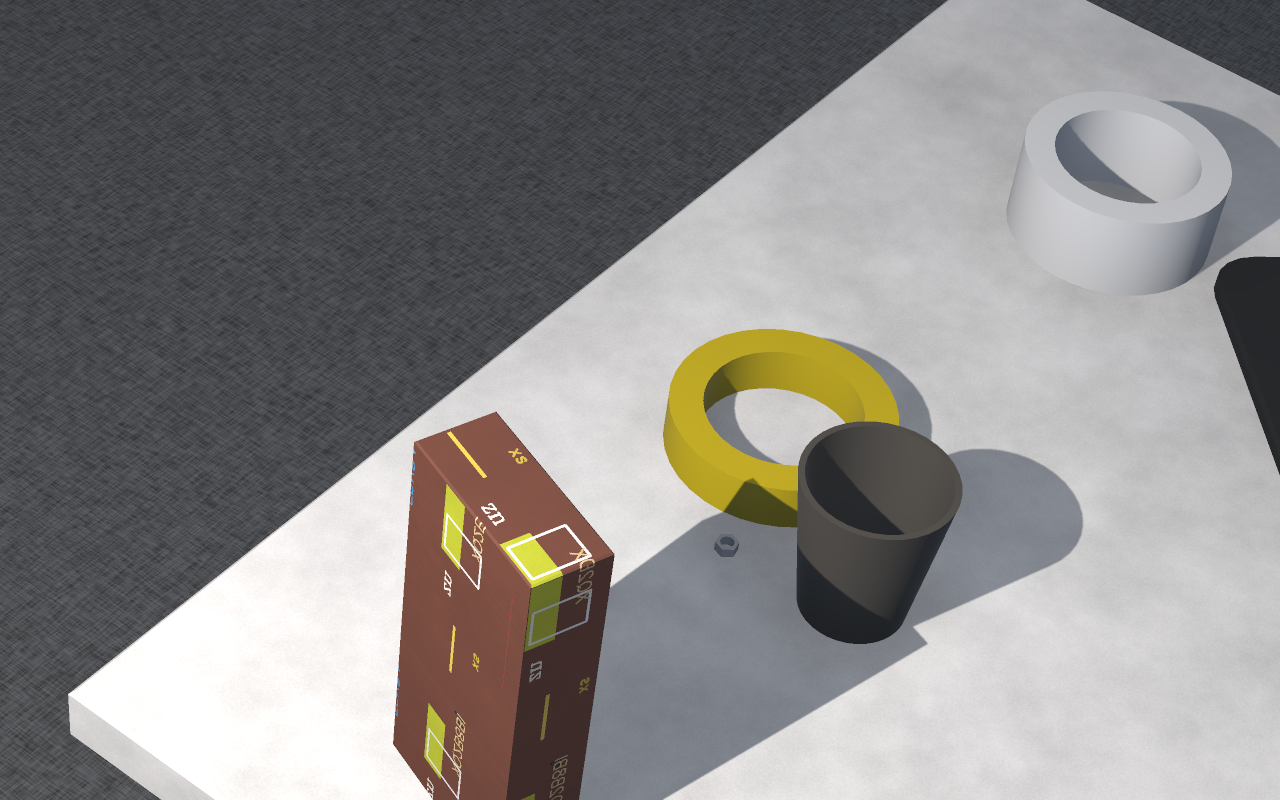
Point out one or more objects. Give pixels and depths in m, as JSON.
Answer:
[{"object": "cup", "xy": [877, 498], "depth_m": 1.232}, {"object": "box", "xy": [497, 622], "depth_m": 1.020}]

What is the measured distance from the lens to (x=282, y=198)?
106.34 inches

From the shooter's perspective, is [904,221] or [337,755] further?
[904,221]

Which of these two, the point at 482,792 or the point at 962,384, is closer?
the point at 482,792

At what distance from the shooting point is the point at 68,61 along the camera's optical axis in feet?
9.253

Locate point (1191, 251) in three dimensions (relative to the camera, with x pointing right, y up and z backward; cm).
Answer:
(28.0, 7.5, -140.8)

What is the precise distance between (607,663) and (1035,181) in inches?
14.65

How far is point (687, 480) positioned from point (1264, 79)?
6.230ft

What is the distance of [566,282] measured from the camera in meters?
2.656

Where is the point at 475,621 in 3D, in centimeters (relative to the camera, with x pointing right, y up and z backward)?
(-6.1, -8.3, -103.7)

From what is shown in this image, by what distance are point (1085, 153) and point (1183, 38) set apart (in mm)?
1657

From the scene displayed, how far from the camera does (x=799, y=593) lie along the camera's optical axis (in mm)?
1226

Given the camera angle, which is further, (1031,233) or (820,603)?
(1031,233)

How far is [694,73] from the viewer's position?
2.917 metres

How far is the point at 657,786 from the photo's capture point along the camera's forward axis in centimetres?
115.3

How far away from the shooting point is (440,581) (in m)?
1.053

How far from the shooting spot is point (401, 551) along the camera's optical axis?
123.3cm

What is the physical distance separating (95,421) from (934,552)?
4.611 ft
